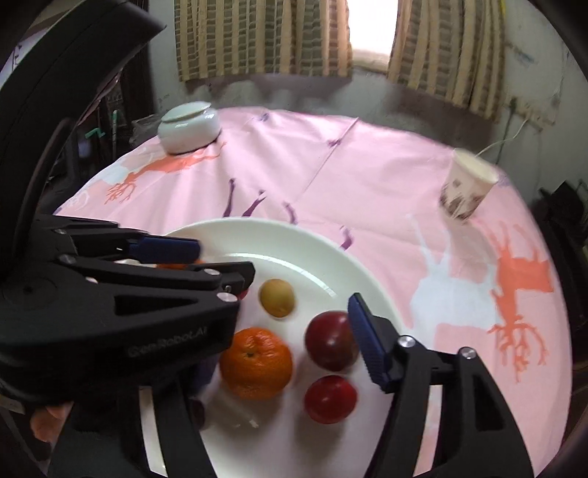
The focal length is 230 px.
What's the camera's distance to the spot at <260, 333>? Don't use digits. twelve centimetres
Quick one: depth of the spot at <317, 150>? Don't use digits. thirty-seven centimetres
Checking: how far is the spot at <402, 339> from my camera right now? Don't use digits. eight centimetres
